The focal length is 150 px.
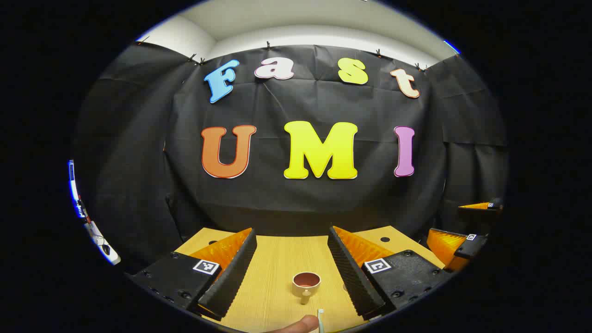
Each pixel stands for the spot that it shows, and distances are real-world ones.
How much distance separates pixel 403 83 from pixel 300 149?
78.5cm

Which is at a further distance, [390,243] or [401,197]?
[401,197]

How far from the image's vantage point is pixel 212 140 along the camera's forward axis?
24.35 inches

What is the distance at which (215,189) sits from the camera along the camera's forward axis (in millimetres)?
613

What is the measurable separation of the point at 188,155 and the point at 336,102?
760 mm

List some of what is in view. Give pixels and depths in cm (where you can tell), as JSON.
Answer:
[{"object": "toothbrush", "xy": [320, 324]}, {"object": "cup", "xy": [305, 283]}, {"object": "wooden desktop", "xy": [273, 258], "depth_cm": 45.7}]

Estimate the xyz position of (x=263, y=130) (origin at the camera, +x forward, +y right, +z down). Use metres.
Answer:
(0.630, -0.140, -0.202)

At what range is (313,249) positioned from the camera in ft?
1.731

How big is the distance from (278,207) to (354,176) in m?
0.371

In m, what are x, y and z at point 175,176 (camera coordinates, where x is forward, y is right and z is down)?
(0.569, -0.609, 0.037)

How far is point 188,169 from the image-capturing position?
0.582 meters

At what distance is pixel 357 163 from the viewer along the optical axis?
0.620 metres

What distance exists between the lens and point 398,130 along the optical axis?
0.606m

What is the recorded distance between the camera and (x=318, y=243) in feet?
1.857

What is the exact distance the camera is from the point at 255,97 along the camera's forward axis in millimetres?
616

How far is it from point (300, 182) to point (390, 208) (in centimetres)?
50.3

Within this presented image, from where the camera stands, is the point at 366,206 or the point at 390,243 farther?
the point at 366,206
